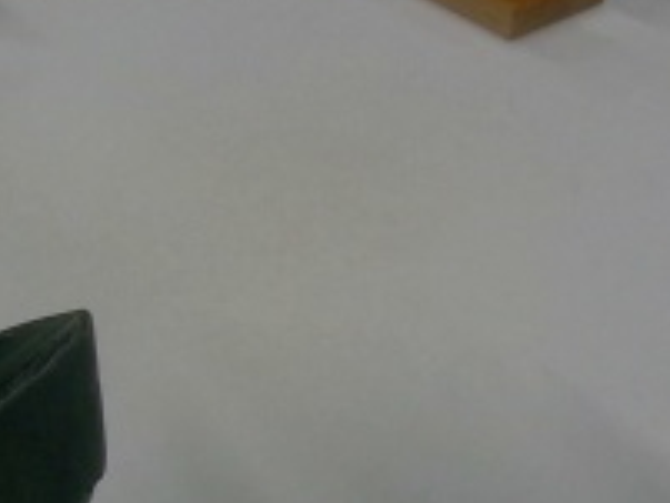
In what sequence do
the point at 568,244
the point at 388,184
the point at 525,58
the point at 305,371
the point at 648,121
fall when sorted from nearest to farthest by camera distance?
the point at 305,371
the point at 568,244
the point at 388,184
the point at 648,121
the point at 525,58

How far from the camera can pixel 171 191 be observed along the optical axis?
0.784 ft

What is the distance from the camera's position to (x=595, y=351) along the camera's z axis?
188mm

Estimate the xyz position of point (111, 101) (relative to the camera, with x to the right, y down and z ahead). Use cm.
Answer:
(-8.3, -5.6, 27.9)

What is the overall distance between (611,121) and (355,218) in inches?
4.47

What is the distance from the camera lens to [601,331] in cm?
19.4

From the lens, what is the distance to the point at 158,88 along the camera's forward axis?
286 millimetres

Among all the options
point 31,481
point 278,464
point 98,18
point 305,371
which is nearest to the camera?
point 31,481

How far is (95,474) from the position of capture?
3.30 inches

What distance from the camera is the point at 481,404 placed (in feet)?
0.58

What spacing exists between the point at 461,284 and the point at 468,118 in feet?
0.29

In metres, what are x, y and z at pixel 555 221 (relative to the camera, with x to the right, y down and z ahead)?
(0.070, -0.010, 0.229)

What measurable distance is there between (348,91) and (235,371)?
5.53 inches

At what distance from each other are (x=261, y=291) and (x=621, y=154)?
0.14m

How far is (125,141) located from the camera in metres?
0.26

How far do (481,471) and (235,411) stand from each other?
61 mm

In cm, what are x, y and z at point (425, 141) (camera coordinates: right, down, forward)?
(3.3, -3.9, 26.1)

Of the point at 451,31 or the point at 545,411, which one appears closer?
the point at 545,411

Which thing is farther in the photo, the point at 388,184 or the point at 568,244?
the point at 388,184

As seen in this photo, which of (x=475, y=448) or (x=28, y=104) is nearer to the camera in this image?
(x=475, y=448)

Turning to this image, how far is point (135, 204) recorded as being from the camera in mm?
234

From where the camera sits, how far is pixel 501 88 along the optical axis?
28.8 centimetres

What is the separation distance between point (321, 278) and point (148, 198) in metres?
0.07
